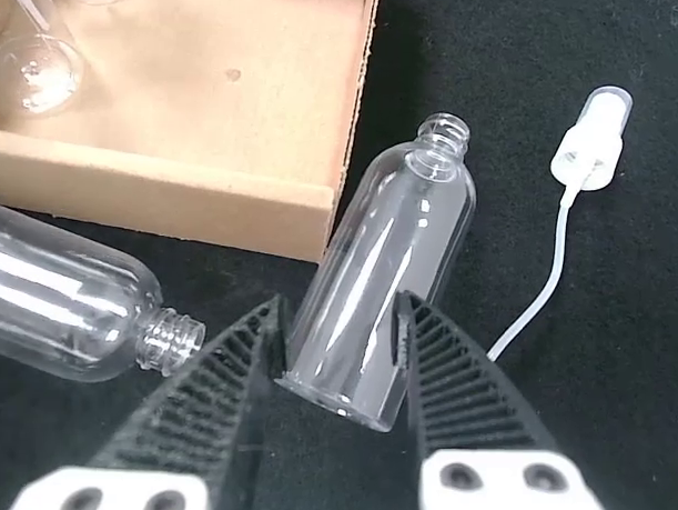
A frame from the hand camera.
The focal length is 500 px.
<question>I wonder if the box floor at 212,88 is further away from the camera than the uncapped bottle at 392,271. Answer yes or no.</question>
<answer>yes</answer>
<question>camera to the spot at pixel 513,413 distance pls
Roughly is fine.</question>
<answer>9 cm</answer>
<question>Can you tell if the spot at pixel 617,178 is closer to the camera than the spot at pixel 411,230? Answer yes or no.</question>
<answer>no</answer>
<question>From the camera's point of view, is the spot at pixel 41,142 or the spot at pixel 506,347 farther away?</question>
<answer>the spot at pixel 506,347</answer>
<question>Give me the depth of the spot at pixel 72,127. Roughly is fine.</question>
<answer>20 cm</answer>
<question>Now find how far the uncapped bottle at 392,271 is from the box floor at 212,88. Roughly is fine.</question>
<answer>12 cm</answer>
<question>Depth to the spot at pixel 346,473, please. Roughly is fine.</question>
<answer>17 cm</answer>
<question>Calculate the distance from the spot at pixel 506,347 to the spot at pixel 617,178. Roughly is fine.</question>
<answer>9 cm</answer>
